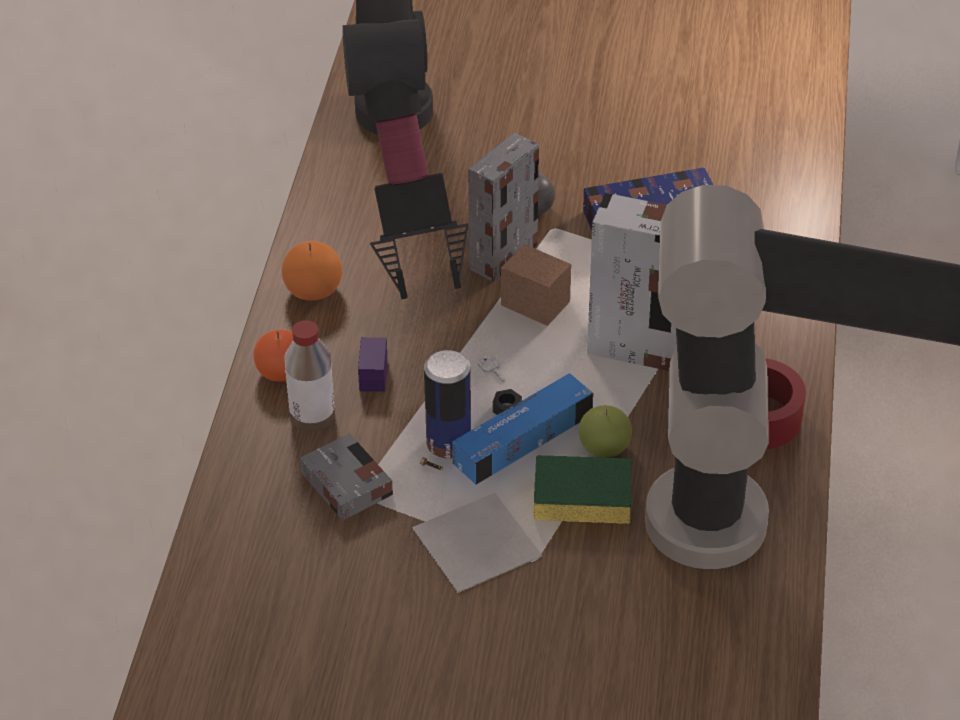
How far is the spot at pixel column 784, row 714 from the tile at column 476, row 542? Round it. Answer in a sentence. Answer: The Euclidean distance from the spot at pixel column 784, row 714 to the tile at column 476, row 542 measures 0.4 m.
How far is the sponge at column 583, row 489 away from the box at column 521, row 428? Round it. Answer in a sentence. Answer: The direct distance between the sponge at column 583, row 489 and the box at column 521, row 428 works out to 0.1 m.
Which one's further back, the spot at pixel column 192, row 452 or the tile at column 476, row 542? Answer in a sentence. Answer: Of the spot at pixel column 192, row 452 and the tile at column 476, row 542, the one with the larger depth is the spot at pixel column 192, row 452.
Measured from the camera, is the spot at pixel column 497, row 126 farther than the sponge at column 583, row 489? Answer: Yep.
Tell me how far into the scene the block at column 372, row 364 sits, measured from the camera. Round it. Answer in a sentence. Answer: The block at column 372, row 364 sits 2.5 m from the camera.
In this photo, does the spot at pixel column 535, row 277 lie less than 6 m from the point the shot was taken from? Answer: Yep.
Please tell me the depth of the spot at pixel column 466, row 458 as seen from the camera. Round it. Answer in a sentence. Answer: The spot at pixel column 466, row 458 sits 2.4 m from the camera.
Which is farther away in this picture, the spot at pixel column 784, row 714 or the spot at pixel column 74, row 677? Answer in a sentence. Answer: When the spot at pixel column 784, row 714 and the spot at pixel column 74, row 677 are compared by camera distance, the farther is the spot at pixel column 74, row 677.
